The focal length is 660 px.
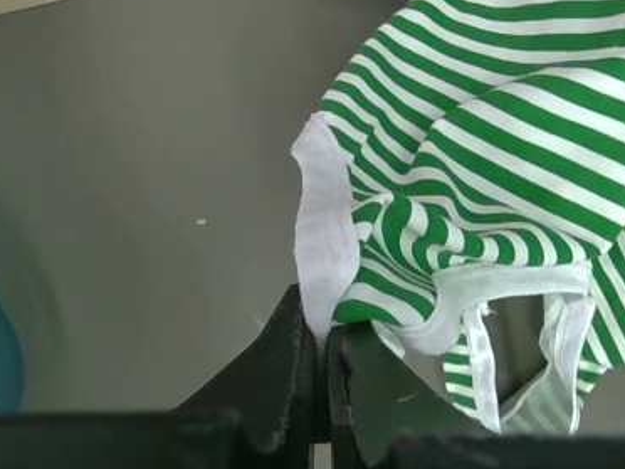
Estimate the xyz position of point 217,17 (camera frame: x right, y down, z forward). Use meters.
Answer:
(-0.046, -0.106, 0.318)

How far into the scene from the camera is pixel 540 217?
0.549ft

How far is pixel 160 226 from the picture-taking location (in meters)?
0.325

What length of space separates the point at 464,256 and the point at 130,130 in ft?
0.734

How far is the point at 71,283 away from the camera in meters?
0.333

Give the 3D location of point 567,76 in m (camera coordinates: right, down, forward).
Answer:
(0.066, -0.041, 0.169)

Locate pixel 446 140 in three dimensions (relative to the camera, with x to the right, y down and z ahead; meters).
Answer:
(0.037, -0.026, 0.179)

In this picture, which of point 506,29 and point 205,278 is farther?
point 205,278

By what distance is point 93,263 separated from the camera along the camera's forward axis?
13.02 inches

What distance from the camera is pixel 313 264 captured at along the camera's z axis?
0.399ft

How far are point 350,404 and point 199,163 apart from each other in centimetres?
25.3

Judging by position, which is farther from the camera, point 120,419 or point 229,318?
point 229,318

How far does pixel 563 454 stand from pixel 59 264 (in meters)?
0.332

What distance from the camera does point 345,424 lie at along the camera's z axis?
0.251ft

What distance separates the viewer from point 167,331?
0.327 m

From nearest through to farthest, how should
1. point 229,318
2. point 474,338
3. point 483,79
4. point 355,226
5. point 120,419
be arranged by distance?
point 120,419
point 355,226
point 483,79
point 474,338
point 229,318

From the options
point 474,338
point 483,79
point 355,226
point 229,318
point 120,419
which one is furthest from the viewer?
point 229,318

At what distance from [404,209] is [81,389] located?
24.8 centimetres

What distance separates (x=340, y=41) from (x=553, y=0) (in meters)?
0.130

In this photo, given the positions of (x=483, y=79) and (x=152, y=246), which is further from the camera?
(x=152, y=246)

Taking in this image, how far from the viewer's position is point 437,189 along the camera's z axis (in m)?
0.172

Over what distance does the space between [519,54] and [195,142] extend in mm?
172

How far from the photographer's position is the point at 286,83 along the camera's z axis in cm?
31.4
